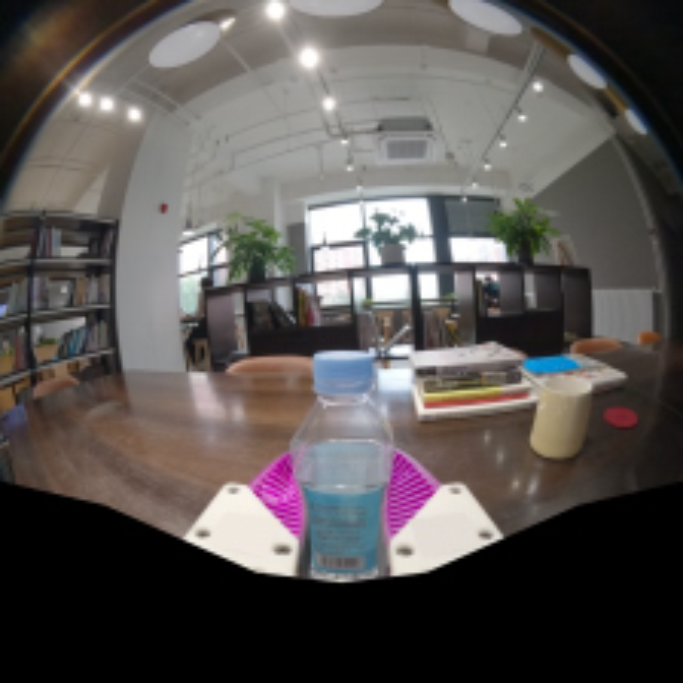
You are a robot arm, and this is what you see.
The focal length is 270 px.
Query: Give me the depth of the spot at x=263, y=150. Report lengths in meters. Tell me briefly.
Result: The spot at x=263, y=150 sits about 3.84 metres away.
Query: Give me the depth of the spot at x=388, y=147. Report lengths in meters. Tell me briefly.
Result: The spot at x=388, y=147 sits about 2.88 metres away.
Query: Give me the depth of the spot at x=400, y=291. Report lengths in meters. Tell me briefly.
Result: The spot at x=400, y=291 sits about 5.69 metres away.
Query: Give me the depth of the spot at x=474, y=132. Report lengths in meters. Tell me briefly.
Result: The spot at x=474, y=132 sits about 3.23 metres away.
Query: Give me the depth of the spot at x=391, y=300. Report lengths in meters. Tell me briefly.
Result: The spot at x=391, y=300 sits about 5.75 metres away.
